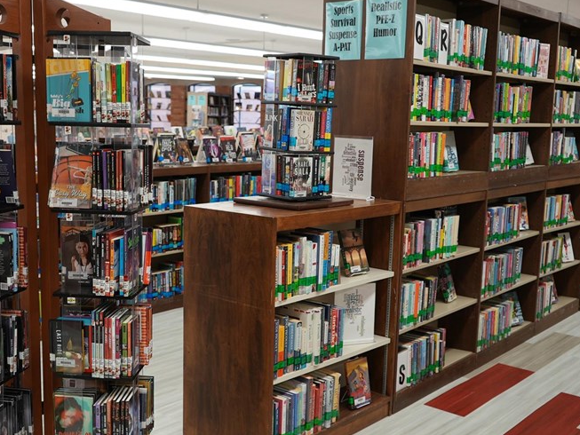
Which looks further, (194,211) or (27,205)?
(194,211)

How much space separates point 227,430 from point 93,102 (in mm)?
1867

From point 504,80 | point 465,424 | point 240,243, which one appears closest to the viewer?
point 240,243

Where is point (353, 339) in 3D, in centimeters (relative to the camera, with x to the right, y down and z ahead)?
(38, 74, 400)

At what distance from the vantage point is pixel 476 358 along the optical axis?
499 cm

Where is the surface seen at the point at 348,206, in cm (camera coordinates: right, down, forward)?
(33, -6, 373)

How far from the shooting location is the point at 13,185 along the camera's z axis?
2.67 metres

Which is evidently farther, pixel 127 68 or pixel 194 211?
pixel 194 211

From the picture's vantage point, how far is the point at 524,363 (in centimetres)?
518

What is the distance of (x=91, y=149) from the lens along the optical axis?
8.73 feet

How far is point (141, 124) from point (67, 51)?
42 cm

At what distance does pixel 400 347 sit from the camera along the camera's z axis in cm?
426

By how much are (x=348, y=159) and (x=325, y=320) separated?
1.05 metres

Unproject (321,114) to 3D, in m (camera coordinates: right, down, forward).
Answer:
(0.17, -0.55, 3.63)

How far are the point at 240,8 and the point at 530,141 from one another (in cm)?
720

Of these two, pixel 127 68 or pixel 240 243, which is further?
pixel 240 243

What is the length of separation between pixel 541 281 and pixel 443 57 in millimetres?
2772

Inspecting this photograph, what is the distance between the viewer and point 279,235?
11.9 ft

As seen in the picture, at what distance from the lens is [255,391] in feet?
11.0

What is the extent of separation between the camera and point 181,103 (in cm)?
2585

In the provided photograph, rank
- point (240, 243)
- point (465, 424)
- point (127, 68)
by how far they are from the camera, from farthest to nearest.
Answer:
point (465, 424) → point (240, 243) → point (127, 68)

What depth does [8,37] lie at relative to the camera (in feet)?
8.67

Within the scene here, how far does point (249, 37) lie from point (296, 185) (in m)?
12.1
